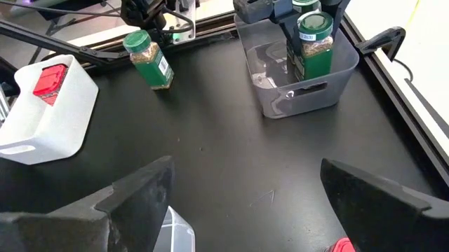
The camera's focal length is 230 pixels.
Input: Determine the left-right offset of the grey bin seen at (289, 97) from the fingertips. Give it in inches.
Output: Best guess: 2.9 in to the right.
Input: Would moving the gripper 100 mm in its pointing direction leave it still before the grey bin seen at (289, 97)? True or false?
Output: true
